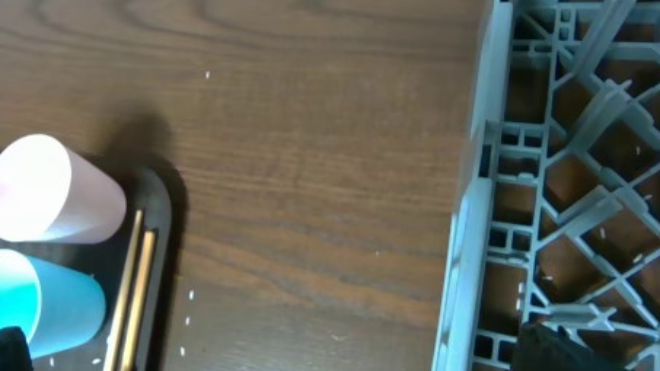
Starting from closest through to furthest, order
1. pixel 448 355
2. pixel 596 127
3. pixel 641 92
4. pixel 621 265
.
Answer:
pixel 448 355, pixel 596 127, pixel 621 265, pixel 641 92

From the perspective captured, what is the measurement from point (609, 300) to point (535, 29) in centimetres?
17.6

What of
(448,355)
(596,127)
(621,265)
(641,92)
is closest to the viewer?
(448,355)

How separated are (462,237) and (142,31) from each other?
356 millimetres

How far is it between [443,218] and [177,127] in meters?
0.229

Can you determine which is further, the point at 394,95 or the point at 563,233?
the point at 394,95

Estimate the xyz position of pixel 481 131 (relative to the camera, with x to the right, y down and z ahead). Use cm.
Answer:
(7.2, -2.6, 23.9)

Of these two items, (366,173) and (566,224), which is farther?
(366,173)

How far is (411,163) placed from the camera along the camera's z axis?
346mm

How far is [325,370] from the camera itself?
32.0cm

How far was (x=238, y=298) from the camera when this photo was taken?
1.132 ft

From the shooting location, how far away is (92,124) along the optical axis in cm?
41.6

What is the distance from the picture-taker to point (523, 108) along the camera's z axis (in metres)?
0.329

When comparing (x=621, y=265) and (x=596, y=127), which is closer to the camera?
(x=596, y=127)

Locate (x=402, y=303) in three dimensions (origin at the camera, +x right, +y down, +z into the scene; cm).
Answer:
(4.7, 7.9, 32.2)

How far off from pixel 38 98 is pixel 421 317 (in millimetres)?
408

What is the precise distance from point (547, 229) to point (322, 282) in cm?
14.7

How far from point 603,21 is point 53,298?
1.215 ft

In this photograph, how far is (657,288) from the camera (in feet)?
0.949

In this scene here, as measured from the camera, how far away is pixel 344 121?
365mm

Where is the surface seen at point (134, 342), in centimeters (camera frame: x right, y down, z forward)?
(-14.9, 12.0, 34.4)

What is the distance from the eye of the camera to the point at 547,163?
0.308 m

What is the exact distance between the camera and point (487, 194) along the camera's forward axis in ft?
0.759
